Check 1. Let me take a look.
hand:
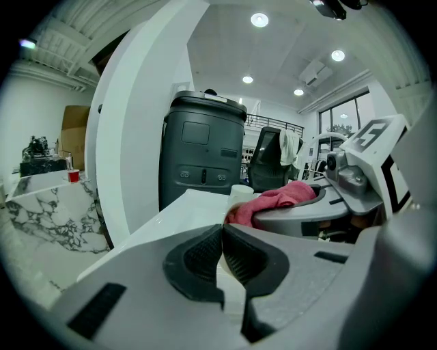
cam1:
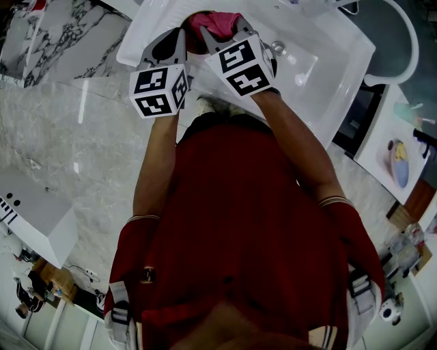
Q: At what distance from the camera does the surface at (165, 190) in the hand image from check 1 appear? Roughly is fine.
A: Approximately 23 in.
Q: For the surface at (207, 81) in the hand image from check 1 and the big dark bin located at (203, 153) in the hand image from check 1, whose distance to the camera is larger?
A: The surface at (207, 81) in the hand image from check 1 sits farther back.
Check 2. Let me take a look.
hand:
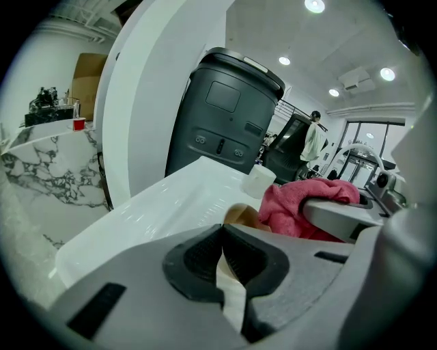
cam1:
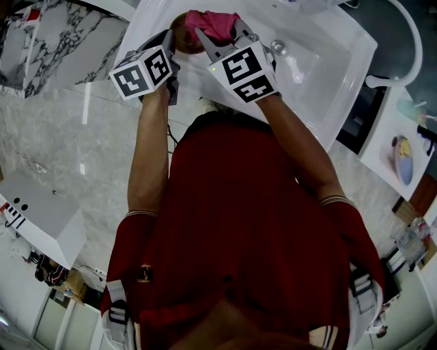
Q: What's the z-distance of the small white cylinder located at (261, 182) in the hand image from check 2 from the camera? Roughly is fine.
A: About 12 in from the camera.
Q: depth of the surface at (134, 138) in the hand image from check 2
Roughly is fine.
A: Around 11 in.
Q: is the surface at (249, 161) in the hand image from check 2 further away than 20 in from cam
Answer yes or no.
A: yes
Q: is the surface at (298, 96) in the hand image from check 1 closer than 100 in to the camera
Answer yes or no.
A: no
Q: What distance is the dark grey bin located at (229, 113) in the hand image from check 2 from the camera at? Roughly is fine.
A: Maybe 19 in.
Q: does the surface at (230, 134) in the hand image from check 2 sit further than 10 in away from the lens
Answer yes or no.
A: yes
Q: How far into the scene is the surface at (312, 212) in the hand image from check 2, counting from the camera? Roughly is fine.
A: I'd say 3 in.
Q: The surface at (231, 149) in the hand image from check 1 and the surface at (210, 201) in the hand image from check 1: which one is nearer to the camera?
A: That's the surface at (210, 201) in the hand image from check 1.
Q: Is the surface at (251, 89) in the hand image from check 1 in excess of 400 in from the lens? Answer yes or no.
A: no
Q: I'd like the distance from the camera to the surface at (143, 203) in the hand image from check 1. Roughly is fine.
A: 17 in.
